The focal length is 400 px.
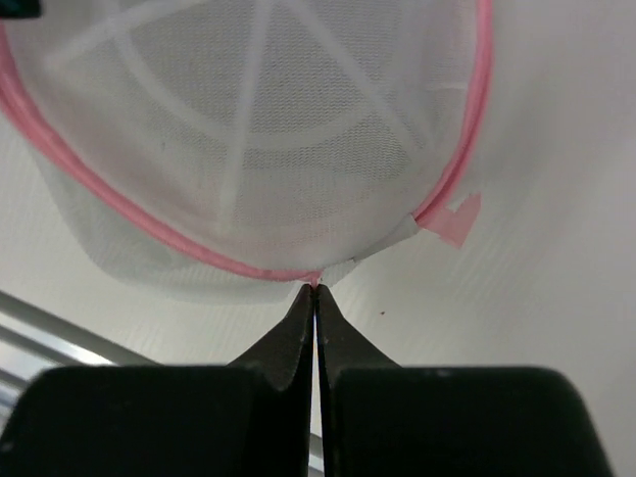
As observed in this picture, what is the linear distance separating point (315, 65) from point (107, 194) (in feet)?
0.415

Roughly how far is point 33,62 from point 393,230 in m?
0.201

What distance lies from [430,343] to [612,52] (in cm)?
16.9

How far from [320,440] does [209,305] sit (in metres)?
0.183

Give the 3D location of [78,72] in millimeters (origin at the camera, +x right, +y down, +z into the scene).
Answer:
(-122, -84, 200)

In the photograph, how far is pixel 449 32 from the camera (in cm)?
18.5

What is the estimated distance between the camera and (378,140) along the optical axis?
7.95 inches

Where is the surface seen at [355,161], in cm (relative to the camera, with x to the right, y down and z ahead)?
(2.0, -3.9, 20.6)

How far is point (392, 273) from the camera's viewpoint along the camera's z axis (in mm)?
217

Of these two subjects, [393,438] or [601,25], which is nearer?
[393,438]

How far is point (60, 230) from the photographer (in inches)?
8.78

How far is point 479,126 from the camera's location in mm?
194

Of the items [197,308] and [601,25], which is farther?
[197,308]

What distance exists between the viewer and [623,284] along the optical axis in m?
0.210

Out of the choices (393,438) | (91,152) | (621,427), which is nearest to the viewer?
(393,438)

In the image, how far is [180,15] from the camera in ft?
0.626

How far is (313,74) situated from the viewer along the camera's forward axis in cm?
19.5

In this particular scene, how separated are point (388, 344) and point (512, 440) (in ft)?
0.669

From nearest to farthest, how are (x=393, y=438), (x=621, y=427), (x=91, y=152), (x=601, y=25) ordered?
(x=393, y=438), (x=601, y=25), (x=91, y=152), (x=621, y=427)

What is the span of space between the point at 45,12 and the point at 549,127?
0.250 m

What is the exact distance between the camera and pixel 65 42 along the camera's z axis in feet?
0.641

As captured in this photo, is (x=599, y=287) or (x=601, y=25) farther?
(x=599, y=287)

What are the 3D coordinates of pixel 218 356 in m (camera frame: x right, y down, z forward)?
(-0.059, 0.070, 0.237)
